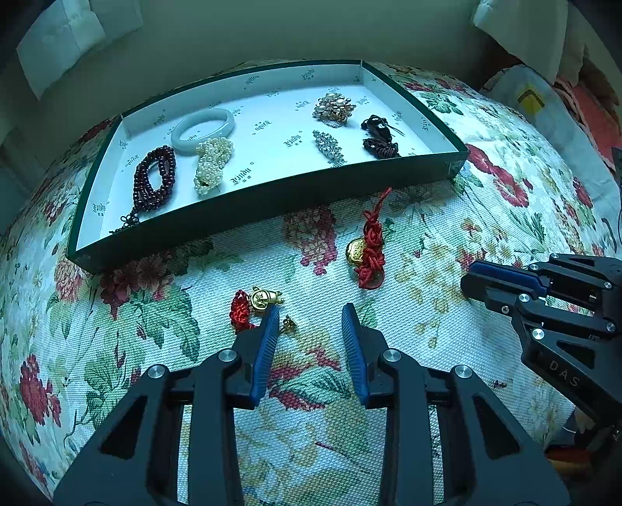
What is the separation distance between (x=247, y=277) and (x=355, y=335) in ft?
0.26

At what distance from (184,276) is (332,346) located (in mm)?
102

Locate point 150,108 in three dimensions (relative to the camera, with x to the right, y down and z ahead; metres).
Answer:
(-0.200, -0.178, 0.209)

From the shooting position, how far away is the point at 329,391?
113 millimetres

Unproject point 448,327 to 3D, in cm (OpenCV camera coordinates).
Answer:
(8.7, 4.8, 12.9)

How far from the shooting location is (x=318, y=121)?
0.22 m

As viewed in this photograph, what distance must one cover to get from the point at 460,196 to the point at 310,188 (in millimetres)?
139

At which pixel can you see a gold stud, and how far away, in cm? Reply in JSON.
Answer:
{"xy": [288, 322], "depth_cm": 12.9}

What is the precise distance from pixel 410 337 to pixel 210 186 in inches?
6.77

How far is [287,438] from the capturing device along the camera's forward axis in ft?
0.33

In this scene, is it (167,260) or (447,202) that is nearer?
(167,260)

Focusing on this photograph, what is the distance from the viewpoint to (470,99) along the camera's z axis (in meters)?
0.31

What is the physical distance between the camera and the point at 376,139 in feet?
0.63

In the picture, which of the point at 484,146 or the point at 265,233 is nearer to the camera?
the point at 265,233

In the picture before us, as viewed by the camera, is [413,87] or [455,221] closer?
[455,221]

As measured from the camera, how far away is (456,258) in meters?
0.15

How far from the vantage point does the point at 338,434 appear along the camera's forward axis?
0.10 meters

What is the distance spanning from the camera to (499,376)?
11.0 centimetres
